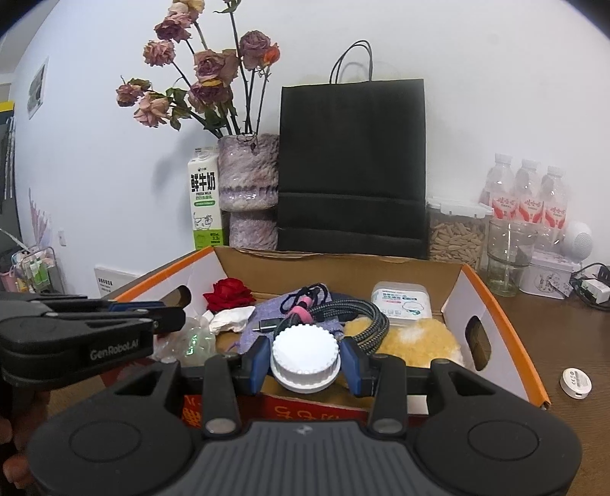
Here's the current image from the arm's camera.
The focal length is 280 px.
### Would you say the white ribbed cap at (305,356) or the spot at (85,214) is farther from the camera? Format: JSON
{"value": "spot at (85,214)"}

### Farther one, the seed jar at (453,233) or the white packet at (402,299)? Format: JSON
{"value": "seed jar"}

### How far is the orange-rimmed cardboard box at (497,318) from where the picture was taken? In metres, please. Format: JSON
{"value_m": 0.185}

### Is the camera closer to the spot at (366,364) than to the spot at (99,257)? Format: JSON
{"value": true}

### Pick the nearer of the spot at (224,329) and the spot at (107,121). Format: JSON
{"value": "spot at (224,329)"}

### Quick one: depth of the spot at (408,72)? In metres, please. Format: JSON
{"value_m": 0.417}

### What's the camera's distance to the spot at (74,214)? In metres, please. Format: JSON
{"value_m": 0.976}

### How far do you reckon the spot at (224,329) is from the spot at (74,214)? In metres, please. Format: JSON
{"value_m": 1.256}

